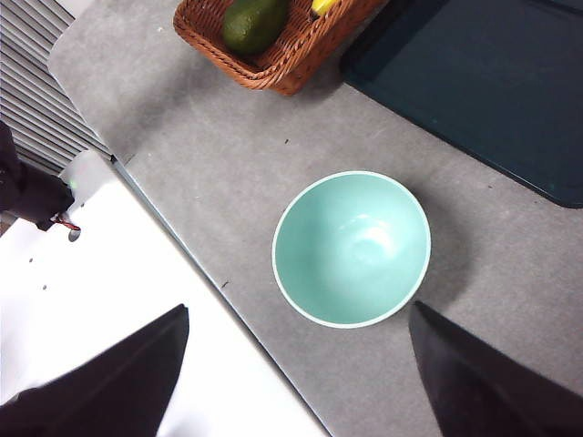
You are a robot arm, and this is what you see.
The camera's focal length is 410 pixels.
Is the teal bowl @ column 352, row 248 thinner than 6 inches in width?
[A] No
[B] Yes
B

Given that the avocado won't move, must the teal bowl @ column 352, row 248 go left or right to reach it?
[A] right
[B] left
B

To land on the avocado, should the teal bowl @ column 352, row 248 move up or down on screen?
[A] down
[B] up
B

